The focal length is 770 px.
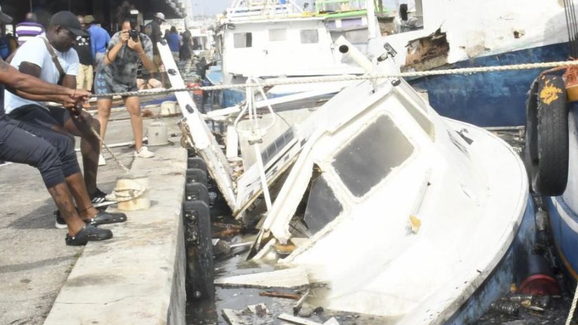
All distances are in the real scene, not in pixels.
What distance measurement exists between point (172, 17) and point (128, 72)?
29892 millimetres

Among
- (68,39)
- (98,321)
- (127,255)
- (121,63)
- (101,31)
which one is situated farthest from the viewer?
(101,31)

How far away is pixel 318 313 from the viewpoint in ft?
18.8

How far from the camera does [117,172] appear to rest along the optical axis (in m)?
8.27

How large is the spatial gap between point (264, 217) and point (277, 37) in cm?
964

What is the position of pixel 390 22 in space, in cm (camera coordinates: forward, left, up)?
(2168, -285, 395)

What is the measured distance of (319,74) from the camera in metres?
13.3

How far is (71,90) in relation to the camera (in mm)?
5331

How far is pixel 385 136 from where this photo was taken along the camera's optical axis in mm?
6793

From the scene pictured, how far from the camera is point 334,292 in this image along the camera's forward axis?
5.96 meters

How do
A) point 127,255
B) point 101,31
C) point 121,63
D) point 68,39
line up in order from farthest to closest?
point 101,31 → point 121,63 → point 68,39 → point 127,255

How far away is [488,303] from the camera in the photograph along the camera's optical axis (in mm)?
5892

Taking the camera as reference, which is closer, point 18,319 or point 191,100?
point 18,319

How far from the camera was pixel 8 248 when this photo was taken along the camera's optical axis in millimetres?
5217

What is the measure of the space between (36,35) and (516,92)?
8784 millimetres

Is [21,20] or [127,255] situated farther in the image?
[21,20]

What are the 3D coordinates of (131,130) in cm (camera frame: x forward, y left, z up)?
(1212, 249, 51)

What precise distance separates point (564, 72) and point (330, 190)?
2.29 m

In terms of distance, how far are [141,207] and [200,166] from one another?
3268 millimetres

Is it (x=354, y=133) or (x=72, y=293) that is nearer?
(x=72, y=293)

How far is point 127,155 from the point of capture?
9.41m

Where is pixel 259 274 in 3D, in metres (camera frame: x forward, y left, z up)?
(6.44, 0.25, -0.94)

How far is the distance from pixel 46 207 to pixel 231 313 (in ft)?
6.32
